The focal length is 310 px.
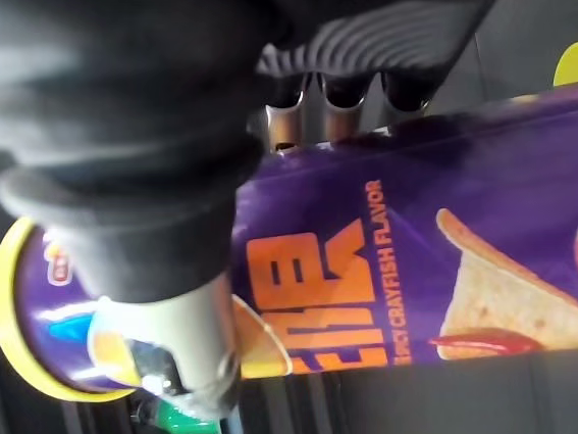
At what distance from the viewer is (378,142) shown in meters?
0.090

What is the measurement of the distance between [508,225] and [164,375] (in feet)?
0.304

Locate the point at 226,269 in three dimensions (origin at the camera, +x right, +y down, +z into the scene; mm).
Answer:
(-14, 12, 70)

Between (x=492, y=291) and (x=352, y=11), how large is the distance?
0.247 ft

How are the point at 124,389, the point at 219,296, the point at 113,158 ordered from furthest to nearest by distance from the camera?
the point at 124,389 → the point at 219,296 → the point at 113,158

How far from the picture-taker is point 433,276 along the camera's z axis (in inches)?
3.25

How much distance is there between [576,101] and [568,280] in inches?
1.84

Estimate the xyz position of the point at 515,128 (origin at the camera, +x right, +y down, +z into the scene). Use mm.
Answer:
(60, -23, 81)

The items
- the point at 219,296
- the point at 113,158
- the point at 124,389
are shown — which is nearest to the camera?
the point at 113,158

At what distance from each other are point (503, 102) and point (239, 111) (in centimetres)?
8.1

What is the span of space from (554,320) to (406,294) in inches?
1.55

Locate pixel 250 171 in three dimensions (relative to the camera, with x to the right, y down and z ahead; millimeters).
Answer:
(-8, -9, 60)

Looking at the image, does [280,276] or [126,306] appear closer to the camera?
[126,306]

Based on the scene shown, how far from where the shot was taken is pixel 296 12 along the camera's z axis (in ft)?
0.174

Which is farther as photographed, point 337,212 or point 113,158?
point 337,212

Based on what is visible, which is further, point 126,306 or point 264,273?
point 264,273

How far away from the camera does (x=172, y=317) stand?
6.5 cm

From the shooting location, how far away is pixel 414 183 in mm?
83

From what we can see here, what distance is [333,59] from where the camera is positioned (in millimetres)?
74

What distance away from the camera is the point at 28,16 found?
0.036 meters

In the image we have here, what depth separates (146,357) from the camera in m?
0.070

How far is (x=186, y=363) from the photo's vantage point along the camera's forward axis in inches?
2.83

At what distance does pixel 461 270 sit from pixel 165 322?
74mm
